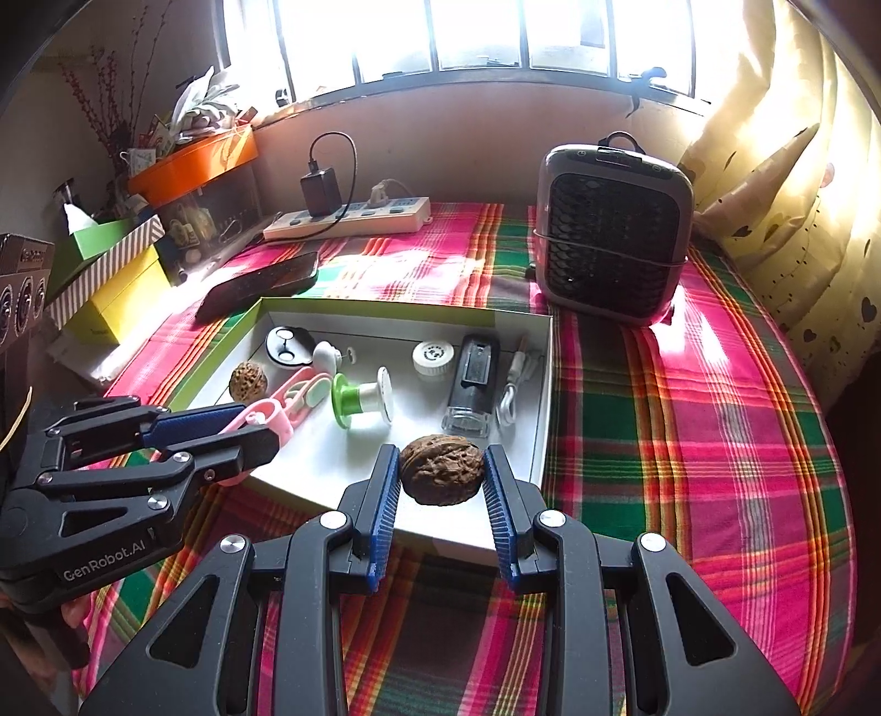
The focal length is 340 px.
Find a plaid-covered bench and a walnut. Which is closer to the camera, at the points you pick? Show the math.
Plaid-covered bench: at (689, 441), depth ≈ 16.8 cm
Walnut: at (442, 477), depth ≈ 10.4 cm
Depths: 10.4 < 16.8
Answer: walnut
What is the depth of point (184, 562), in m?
0.140
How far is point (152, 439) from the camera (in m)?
0.111
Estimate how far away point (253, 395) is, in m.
0.215
